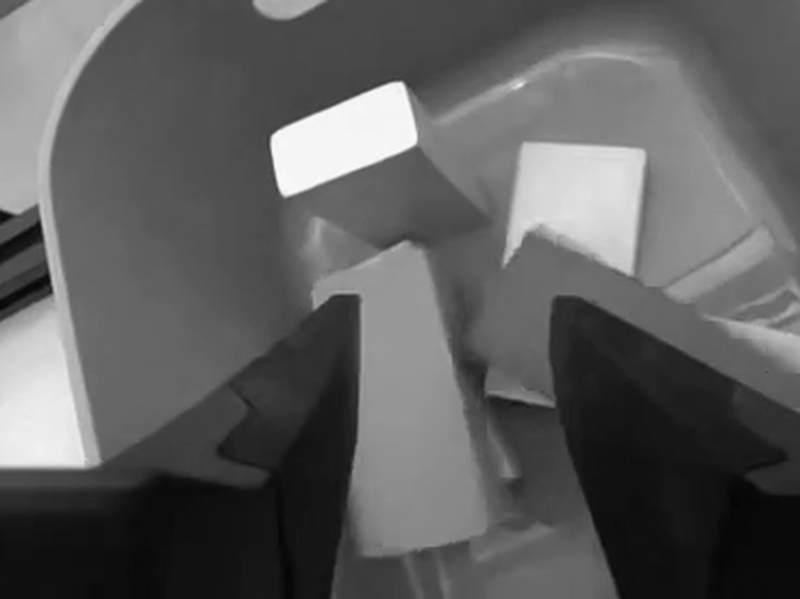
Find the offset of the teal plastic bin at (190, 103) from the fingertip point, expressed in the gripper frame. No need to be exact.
Left: 2 in, up: 1 in and forward: 2 in
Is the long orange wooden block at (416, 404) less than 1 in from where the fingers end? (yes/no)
No
